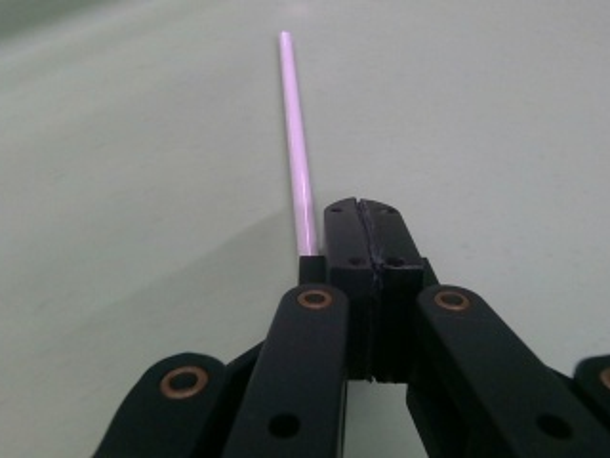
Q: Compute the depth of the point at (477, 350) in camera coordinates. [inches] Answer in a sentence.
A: From where the picture was taken, the point at (477, 350) is about 2.3in away.
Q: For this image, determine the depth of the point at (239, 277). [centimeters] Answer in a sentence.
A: In this image, the depth of the point at (239, 277) is roughly 10.8cm.
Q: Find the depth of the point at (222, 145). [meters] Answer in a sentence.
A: The estimated depth of the point at (222, 145) from the camera is 0.120m.
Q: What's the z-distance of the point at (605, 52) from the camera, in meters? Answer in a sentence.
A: Looking through the camera, the point at (605, 52) is about 0.157m away.
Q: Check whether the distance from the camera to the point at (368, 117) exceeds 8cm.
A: yes
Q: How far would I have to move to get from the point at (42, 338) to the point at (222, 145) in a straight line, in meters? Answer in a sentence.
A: As the crow flies, the point at (42, 338) to the point at (222, 145) is 0.066m.
